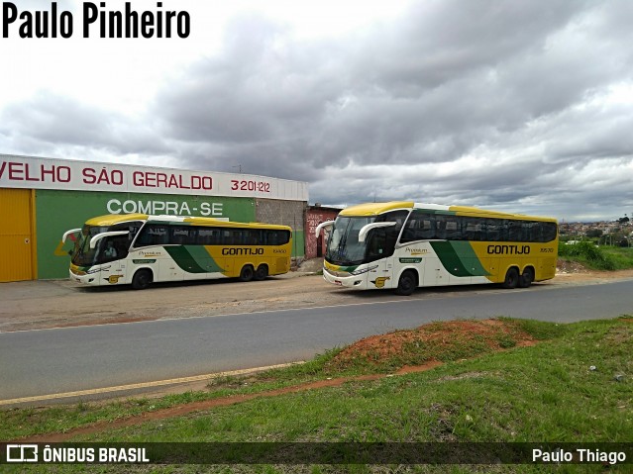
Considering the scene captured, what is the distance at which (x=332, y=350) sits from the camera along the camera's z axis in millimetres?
8359

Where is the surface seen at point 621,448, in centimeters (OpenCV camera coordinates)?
(270, 187, 415)

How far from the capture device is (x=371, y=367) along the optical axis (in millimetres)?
7540

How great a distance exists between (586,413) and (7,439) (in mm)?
5907

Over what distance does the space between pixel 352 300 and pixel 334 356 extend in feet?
29.3

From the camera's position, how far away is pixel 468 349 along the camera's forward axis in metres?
8.39

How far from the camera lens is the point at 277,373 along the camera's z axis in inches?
290

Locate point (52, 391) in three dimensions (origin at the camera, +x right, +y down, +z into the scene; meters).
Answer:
(-3.79, 2.22, 6.75)

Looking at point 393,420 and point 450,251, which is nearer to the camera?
point 393,420

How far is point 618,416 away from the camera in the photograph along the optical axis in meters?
4.78

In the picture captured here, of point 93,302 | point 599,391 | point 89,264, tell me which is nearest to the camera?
point 599,391

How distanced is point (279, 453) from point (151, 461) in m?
0.97

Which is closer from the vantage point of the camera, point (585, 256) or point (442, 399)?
point (442, 399)

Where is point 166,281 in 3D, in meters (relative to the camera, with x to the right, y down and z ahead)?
(-7.30, 2.18, 22.95)

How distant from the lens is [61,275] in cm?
2538

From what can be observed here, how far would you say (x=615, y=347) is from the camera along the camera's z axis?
7.00 meters

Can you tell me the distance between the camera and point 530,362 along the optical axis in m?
6.43

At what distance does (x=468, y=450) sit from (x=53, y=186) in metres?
26.3

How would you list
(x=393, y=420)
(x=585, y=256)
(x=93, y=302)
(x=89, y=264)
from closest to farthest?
(x=393, y=420)
(x=93, y=302)
(x=89, y=264)
(x=585, y=256)

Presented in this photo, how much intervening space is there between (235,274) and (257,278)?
163 centimetres

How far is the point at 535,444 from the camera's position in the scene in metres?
4.18

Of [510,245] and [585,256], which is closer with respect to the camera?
[510,245]

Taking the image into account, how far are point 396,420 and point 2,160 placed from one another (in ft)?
84.7
